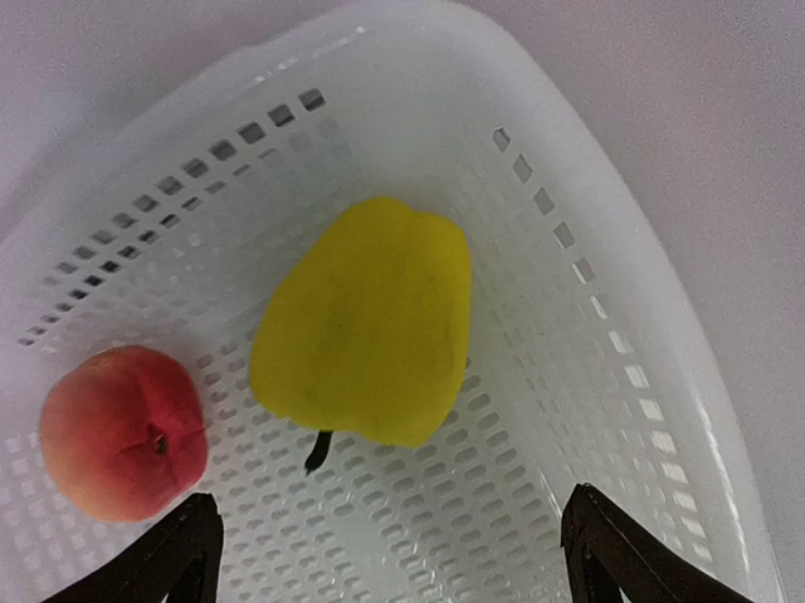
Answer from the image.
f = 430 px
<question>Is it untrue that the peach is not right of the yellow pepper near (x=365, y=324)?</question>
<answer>No.</answer>
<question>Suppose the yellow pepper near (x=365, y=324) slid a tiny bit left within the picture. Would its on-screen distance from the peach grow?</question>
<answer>No.</answer>
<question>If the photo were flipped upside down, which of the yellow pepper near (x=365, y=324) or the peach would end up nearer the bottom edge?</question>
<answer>The yellow pepper.</answer>
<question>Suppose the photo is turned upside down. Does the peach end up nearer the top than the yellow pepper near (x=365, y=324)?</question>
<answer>Yes.</answer>
